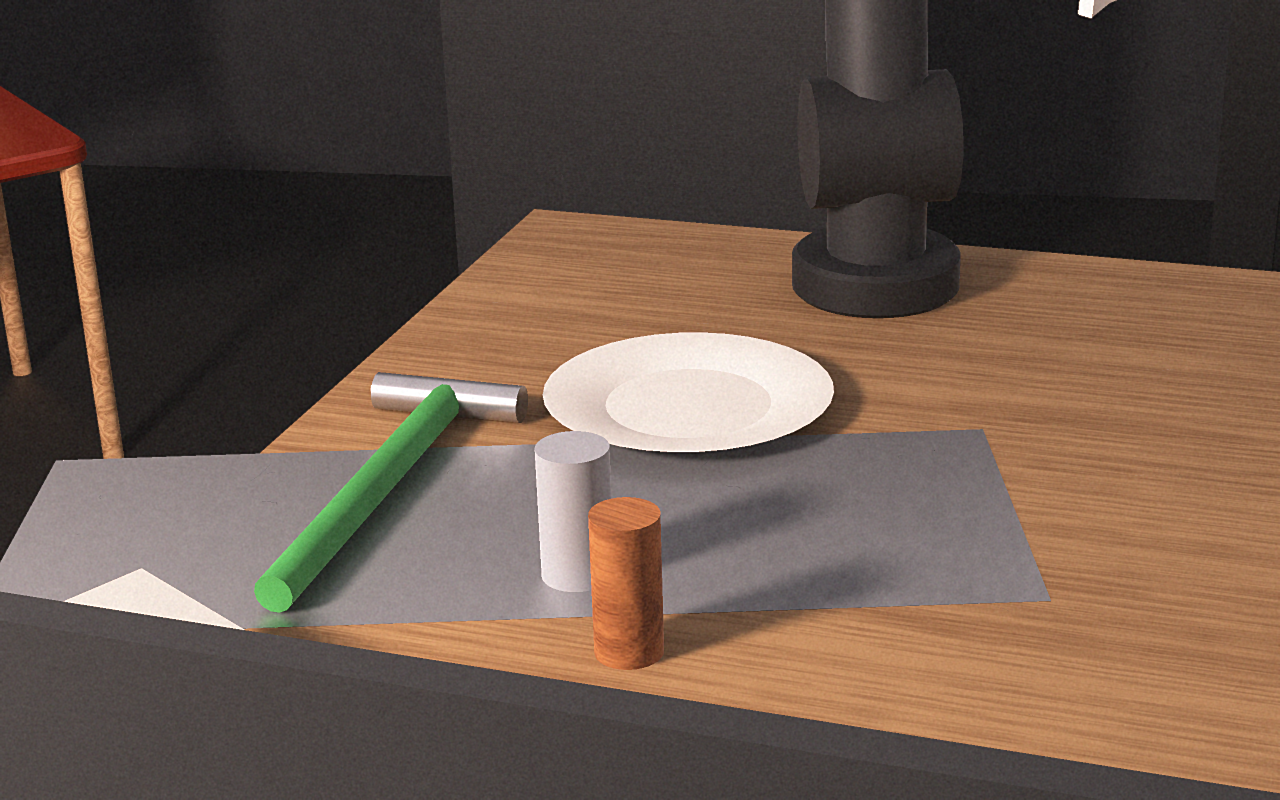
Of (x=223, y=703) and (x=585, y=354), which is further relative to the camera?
(x=585, y=354)

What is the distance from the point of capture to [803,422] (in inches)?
55.54

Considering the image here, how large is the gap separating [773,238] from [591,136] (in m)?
1.199

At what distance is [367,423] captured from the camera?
4.806 ft

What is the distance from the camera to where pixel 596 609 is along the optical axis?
3.775ft

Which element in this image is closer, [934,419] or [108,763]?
[108,763]

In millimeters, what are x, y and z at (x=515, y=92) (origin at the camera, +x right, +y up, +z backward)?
(-179, 443, -2960)

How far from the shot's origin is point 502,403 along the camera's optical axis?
4.739 ft

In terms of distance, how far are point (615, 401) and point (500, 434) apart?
91 mm

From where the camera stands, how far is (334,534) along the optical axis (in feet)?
4.168

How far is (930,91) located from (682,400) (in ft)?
1.068

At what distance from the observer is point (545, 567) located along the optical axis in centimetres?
124.1

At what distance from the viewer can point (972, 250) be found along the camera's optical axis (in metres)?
1.748

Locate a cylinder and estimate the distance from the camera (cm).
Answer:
(626, 582), 113.2 cm

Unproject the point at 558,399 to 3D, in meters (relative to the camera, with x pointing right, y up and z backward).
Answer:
(-0.058, 0.000, -1.460)

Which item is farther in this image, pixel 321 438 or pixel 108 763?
pixel 321 438

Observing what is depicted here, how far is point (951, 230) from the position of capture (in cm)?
363.3

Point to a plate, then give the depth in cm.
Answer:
(688, 392), 148.7 cm
